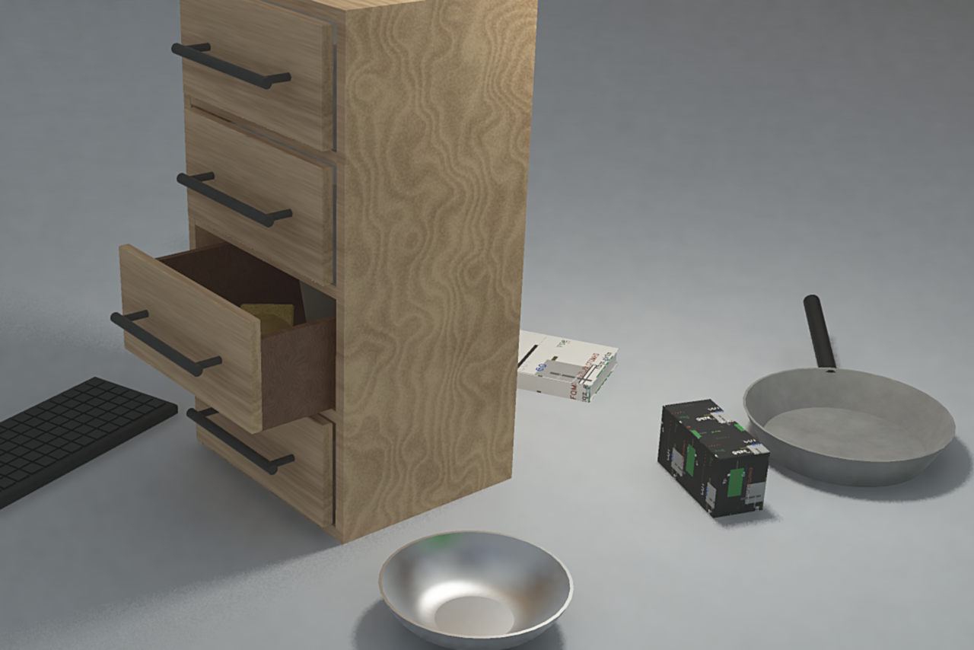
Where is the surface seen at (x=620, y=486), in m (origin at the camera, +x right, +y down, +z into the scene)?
(0.145, 0.176, 1.652)

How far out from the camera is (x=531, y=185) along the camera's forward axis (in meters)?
2.61

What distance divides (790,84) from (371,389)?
2108 millimetres

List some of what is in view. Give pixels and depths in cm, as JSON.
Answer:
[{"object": "box", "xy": [713, 457], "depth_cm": 158.1}]

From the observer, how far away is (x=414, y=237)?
1448 millimetres

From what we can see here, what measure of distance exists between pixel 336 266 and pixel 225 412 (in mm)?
180

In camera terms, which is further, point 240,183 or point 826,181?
point 826,181

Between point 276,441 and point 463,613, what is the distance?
0.924ft

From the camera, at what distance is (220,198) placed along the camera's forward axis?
1.45 metres

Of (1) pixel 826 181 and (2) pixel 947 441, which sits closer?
(2) pixel 947 441

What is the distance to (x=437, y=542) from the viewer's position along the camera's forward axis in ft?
4.79

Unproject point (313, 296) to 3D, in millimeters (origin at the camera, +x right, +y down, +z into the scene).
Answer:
(-177, -29, 1548)

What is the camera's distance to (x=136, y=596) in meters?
1.42

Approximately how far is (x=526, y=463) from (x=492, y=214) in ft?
1.06

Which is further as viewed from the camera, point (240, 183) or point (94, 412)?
point (94, 412)

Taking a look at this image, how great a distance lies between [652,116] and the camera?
3056 mm

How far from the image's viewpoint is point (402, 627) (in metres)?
1.39

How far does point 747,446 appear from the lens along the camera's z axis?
5.241ft
